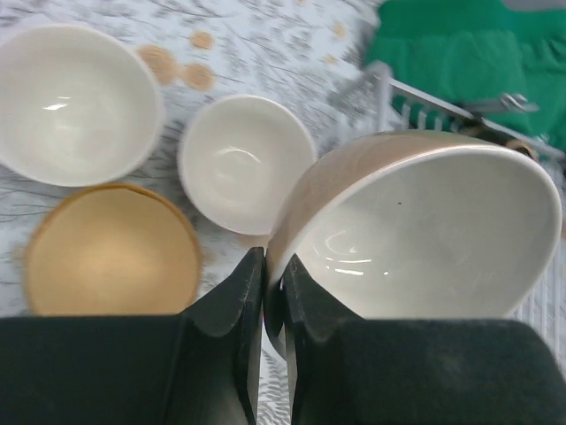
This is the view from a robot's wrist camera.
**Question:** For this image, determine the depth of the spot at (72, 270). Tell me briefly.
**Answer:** 23.9 cm from the camera.

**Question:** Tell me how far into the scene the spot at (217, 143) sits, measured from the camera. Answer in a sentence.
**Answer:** I'd estimate 31.1 cm.

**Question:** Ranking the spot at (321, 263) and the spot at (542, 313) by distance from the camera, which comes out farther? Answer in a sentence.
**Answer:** That would be the spot at (542, 313).

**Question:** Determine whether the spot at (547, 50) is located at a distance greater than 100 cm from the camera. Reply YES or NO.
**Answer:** NO

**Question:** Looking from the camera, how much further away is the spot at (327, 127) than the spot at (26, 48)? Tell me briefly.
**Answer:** 15.5 cm.

